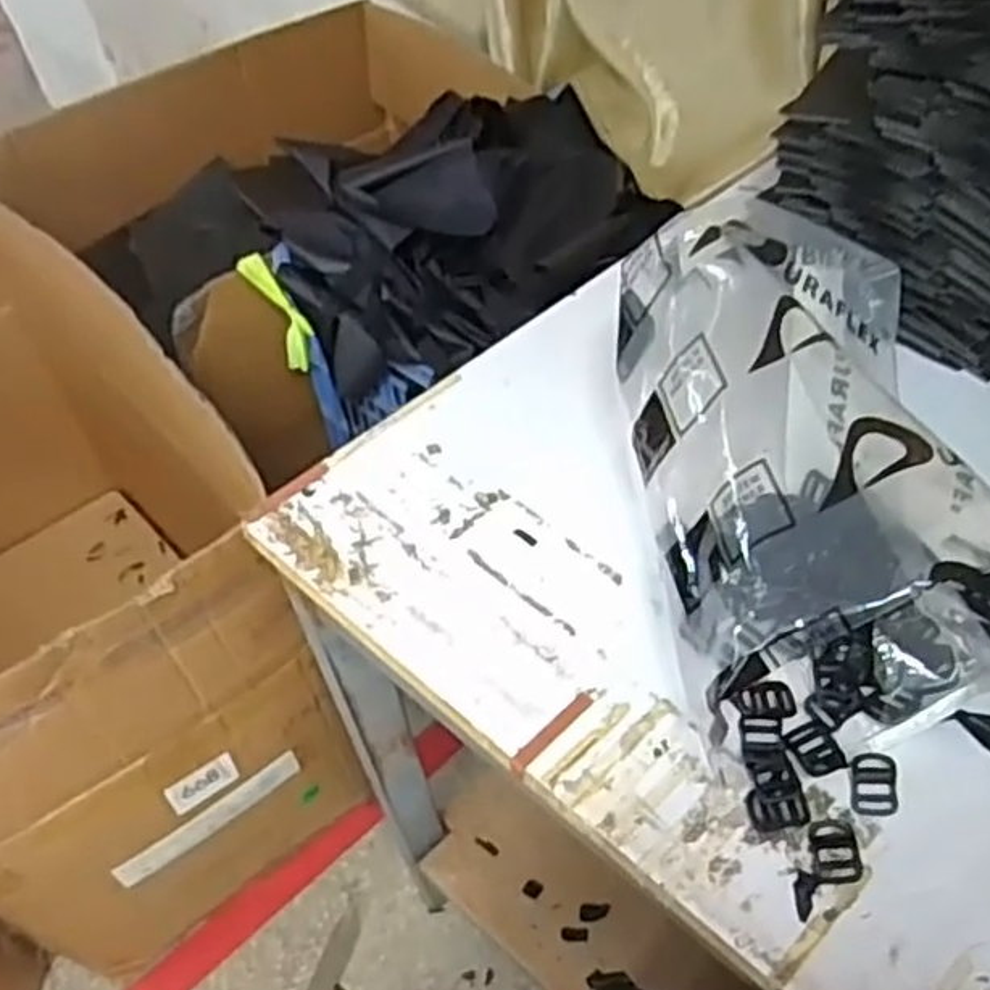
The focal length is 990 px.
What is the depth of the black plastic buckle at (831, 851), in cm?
56.3
